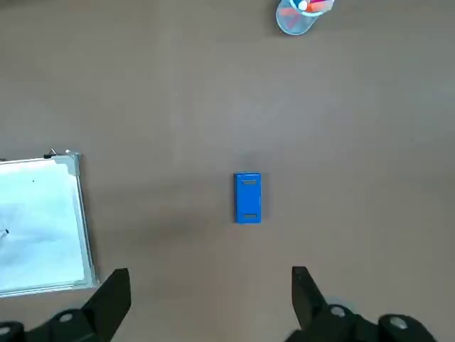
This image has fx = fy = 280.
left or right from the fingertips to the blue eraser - Right.
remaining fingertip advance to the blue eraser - 43.0 cm.
